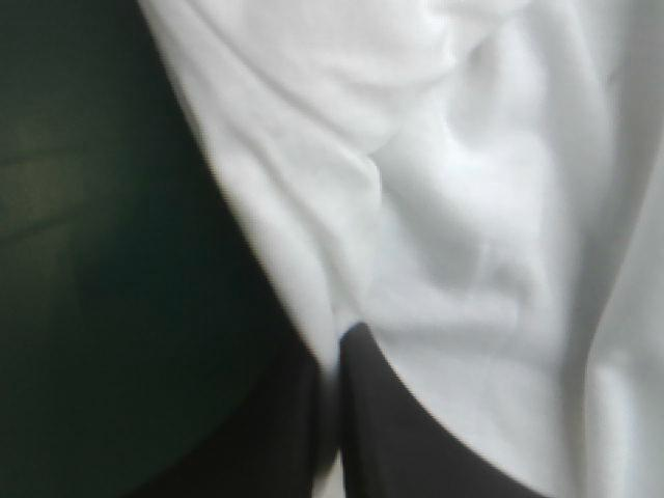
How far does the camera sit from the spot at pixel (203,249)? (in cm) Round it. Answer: 11 cm
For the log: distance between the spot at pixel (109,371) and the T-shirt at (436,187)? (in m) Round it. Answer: 0.09 m
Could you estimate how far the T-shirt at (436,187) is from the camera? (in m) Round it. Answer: 0.11 m
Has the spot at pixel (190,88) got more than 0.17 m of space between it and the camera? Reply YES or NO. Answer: NO
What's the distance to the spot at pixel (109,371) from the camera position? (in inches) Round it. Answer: 5 in
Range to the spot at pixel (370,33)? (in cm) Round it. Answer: 10 cm
